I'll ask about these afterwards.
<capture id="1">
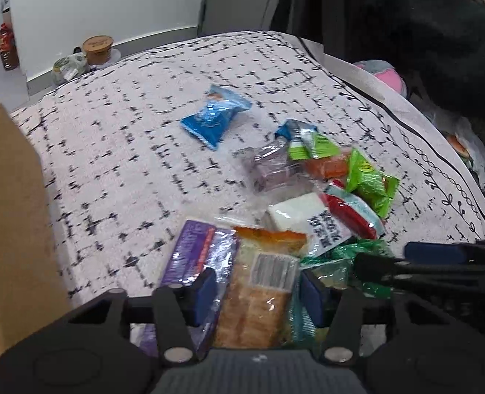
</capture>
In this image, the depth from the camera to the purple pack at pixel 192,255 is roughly 17.3 centimeters.
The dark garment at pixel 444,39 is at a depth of 25.5 centimeters.
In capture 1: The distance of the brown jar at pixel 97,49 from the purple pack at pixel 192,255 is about 112.3 centimeters.
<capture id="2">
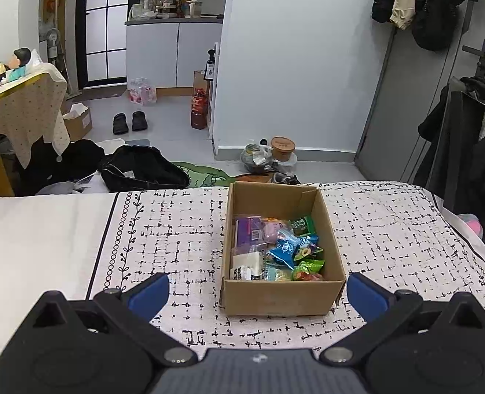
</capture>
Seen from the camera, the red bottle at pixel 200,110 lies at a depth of 181.1 centimeters.
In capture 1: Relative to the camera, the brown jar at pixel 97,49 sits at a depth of 89.0 centimeters.
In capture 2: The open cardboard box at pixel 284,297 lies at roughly 32.8 centimeters from the camera.
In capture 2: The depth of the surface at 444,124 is 60.6 centimeters.
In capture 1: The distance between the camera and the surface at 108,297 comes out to 8.4 centimeters.
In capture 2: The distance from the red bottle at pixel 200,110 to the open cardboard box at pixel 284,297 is 168.7 centimeters.
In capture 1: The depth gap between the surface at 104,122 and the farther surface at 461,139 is 10.8 centimeters.
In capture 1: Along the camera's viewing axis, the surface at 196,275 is 16.3 centimeters out.
